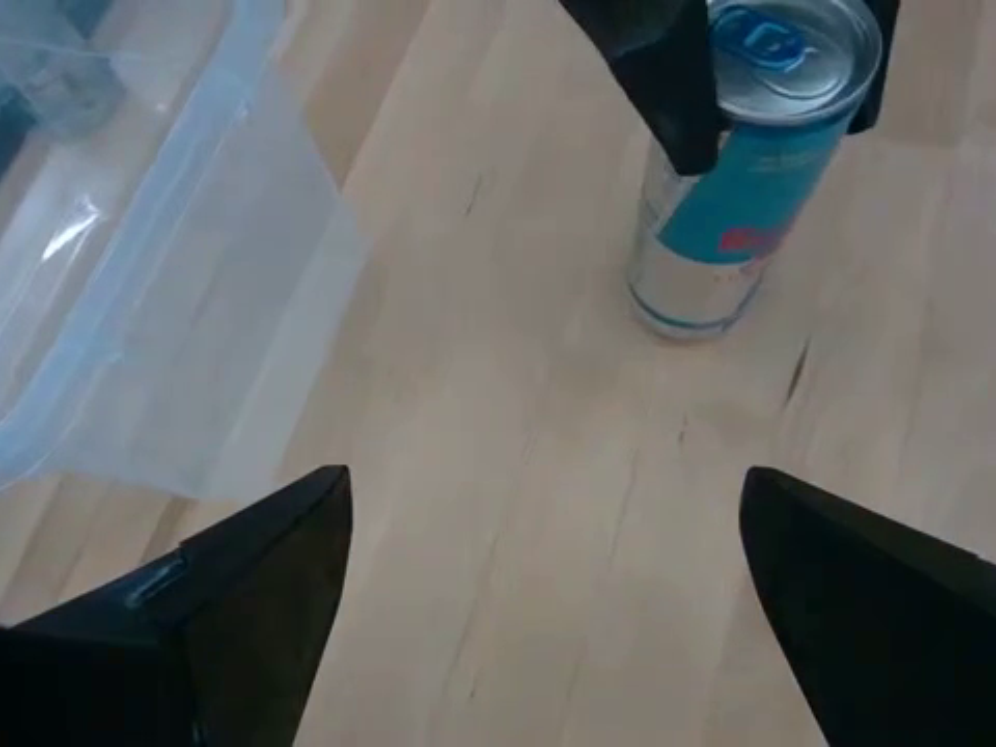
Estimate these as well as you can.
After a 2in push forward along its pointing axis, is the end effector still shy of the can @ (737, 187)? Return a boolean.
true

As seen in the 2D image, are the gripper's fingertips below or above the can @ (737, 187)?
Below.

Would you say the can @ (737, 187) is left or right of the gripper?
Right.

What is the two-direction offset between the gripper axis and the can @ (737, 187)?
Right 2.6in; up 1.7in.

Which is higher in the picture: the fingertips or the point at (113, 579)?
The fingertips.

